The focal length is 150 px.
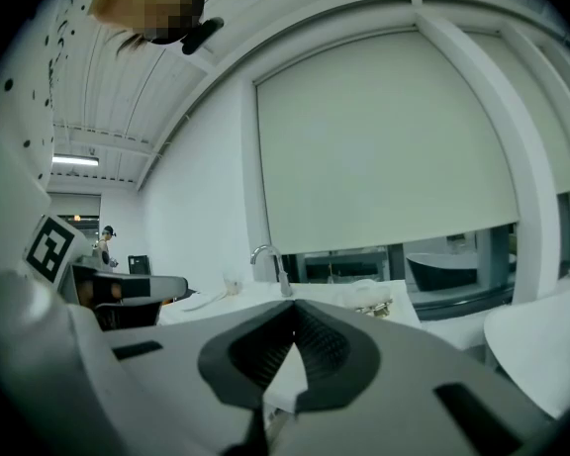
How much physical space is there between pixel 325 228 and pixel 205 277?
3.360 feet

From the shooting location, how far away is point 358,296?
427 mm

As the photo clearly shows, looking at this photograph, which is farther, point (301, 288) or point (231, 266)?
point (231, 266)

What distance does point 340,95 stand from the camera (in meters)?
0.689

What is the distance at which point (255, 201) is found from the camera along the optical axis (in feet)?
3.113

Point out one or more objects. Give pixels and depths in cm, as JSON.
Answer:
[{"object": "chrome faucet", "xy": [285, 286], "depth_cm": 60.8}]

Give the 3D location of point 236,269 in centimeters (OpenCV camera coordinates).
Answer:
(-29.4, 24.9, 86.5)

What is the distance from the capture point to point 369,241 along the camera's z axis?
667 mm

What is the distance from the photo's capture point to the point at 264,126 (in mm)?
992

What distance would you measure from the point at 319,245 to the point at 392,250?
0.387m

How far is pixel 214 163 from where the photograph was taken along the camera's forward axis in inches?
41.14

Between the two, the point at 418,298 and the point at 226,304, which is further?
the point at 418,298

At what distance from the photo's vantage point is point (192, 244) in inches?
48.50

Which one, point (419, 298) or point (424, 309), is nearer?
point (424, 309)

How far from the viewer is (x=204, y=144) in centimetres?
114.7

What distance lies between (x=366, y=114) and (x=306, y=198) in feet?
1.962

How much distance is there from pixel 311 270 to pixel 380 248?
668 mm

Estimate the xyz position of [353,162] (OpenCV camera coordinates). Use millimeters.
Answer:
(355, -341, 688)
